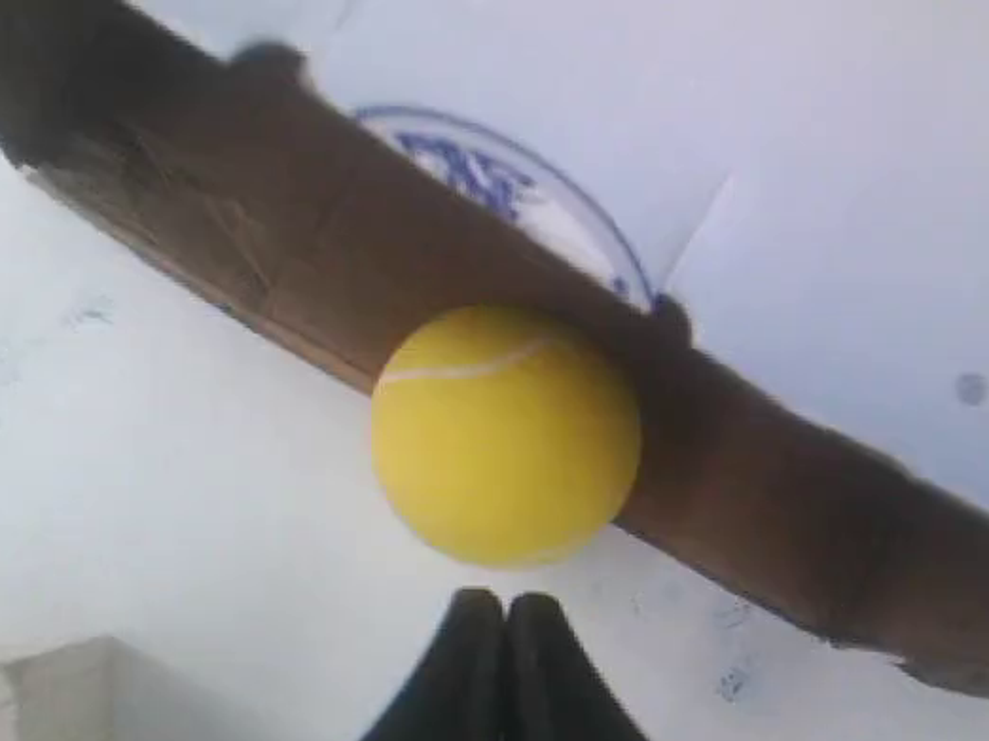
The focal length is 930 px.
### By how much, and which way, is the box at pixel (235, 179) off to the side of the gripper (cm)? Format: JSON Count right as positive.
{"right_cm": -6.4}

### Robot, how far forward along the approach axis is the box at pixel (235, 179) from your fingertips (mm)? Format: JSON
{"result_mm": 135}

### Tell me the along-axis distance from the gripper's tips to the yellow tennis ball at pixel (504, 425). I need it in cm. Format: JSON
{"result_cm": 6.7}

